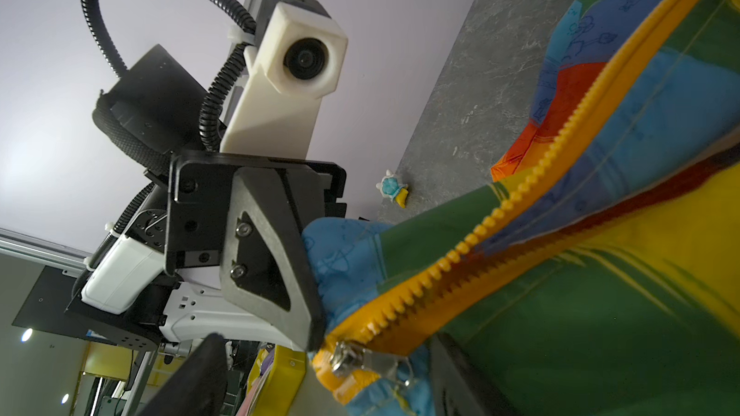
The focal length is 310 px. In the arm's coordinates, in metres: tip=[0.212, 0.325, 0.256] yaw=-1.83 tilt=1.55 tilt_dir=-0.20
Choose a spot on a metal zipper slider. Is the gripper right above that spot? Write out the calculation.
Metal zipper slider: at (346, 356)
Going straight down, the gripper lands at: (344, 356)
Offset right in the image ≈ 0.001 m
Offset up in the image ≈ -0.001 m
Image right, in the arm's axes = (cos(yaw), sin(yaw)) = (cos(-1.83), sin(-1.83)) = (-0.256, -0.967)
Image up, in the arm's axes = (-sin(yaw), cos(yaw)) = (0.967, -0.256)
Move = offset right · image right + offset up · image up = 0.001 · (-0.256, -0.967) + (-0.001) · (0.967, -0.256) = (-0.001, -0.001) m
New position = tip + move = (0.212, 0.325) + (-0.001, -0.001) = (0.211, 0.324) m
Distance to move = √((-0.001)² + (-0.001)²) = 0.001 m
Lined up (within 0.02 m)? 0.001 < 0.02, so yes
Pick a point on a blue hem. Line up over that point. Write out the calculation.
Blue hem: at (339, 260)
Going straight down, the gripper lands at: (344, 356)
Offset right in the image ≈ 0.008 m
Offset up in the image ≈ 0.028 m
Image right, in the arm's axes = (cos(yaw), sin(yaw)) = (cos(-1.83), sin(-1.83)) = (-0.256, -0.967)
Image up, in the arm's axes = (-sin(yaw), cos(yaw)) = (0.967, -0.256)
Move = offset right · image right + offset up · image up = 0.008 · (-0.256, -0.967) + 0.028 · (0.967, -0.256) = (0.025, -0.015) m
New position = tip + move = (0.212, 0.325) + (0.025, -0.015) = (0.237, 0.310) m
Distance to move = √(0.025² + (-0.015)²) = 0.029 m
Lined up before moving (within 0.02 m)? 0.029 ≥ 0.02, so no
